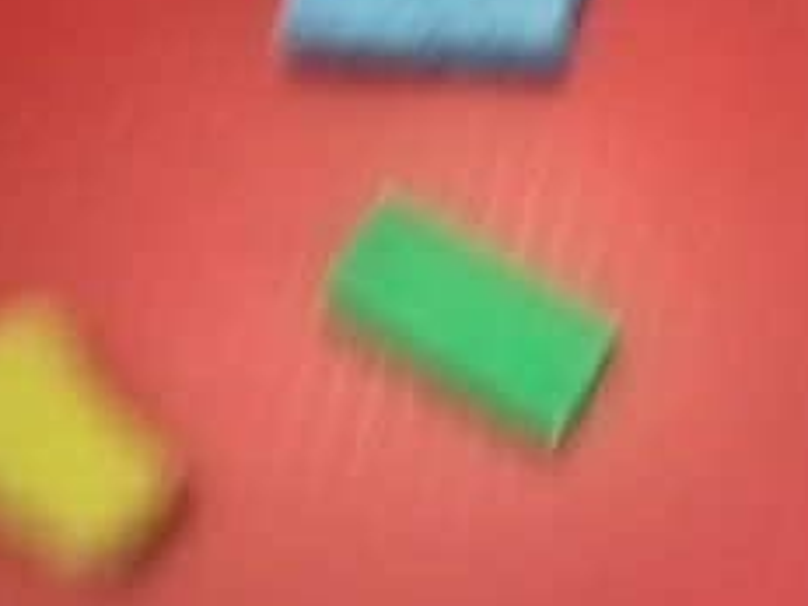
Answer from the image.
Q: Tell me the width of the green block in the real world. Roughly is fine.
A: ~31 mm
Q: The green block — real length? Roughly is fine.
A: ~64 mm
Q: What's the camera's distance to the green block? Roughly is fine.
A: ~264 mm
